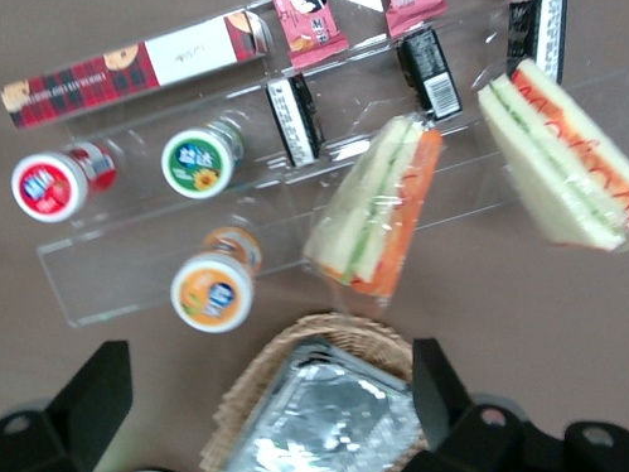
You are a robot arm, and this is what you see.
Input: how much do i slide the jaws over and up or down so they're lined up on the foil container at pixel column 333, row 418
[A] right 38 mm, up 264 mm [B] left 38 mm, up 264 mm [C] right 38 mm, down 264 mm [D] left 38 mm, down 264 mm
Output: [C] right 38 mm, down 264 mm
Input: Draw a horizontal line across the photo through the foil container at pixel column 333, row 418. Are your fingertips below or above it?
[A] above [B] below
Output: [A] above
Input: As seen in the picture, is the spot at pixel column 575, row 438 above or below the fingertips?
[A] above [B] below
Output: [B] below
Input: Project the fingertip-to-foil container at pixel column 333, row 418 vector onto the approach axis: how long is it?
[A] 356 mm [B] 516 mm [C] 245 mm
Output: [A] 356 mm
